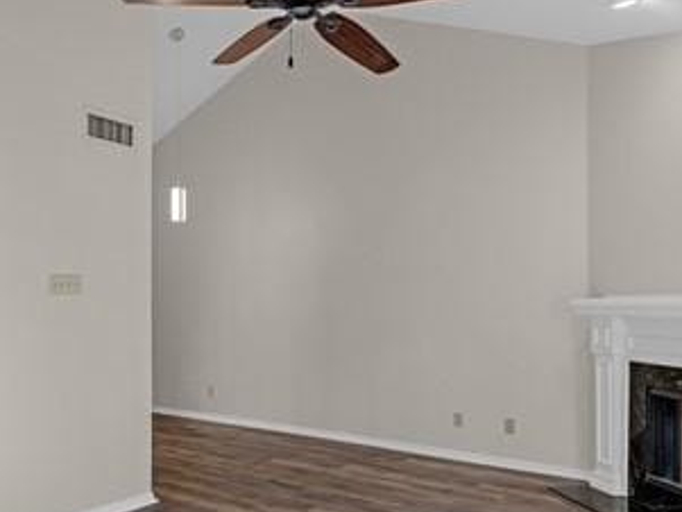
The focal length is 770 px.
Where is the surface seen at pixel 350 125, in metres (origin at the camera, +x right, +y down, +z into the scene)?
(0.06, -1.10, 6.67)

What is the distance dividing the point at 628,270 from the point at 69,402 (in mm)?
3574

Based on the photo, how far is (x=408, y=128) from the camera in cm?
632

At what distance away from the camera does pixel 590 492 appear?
16.7 feet

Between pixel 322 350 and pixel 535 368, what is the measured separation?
1904mm

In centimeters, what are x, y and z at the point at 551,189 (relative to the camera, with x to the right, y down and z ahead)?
(145, -46, 560)

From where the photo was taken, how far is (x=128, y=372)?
180 inches

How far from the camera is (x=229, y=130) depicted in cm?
749

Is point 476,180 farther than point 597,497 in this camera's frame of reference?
Yes

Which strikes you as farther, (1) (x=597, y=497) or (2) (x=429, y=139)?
(2) (x=429, y=139)

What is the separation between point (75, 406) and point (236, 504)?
1.19 m

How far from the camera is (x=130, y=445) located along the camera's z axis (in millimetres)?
4540

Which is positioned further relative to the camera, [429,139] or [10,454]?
[429,139]

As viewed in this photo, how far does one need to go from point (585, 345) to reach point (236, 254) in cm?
337

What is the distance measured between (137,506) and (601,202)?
3589 millimetres

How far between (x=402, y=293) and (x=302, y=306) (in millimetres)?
1042

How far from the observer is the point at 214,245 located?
7560 mm

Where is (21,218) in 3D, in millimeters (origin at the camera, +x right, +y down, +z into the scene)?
(-1687, -198, 3902)

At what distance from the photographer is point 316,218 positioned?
6854 millimetres

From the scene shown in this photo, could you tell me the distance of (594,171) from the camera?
213 inches

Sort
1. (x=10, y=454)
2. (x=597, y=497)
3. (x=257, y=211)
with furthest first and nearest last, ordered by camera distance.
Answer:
(x=257, y=211) → (x=597, y=497) → (x=10, y=454)

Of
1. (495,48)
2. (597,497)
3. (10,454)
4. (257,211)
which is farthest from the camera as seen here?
(257,211)

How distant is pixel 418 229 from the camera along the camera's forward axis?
626cm
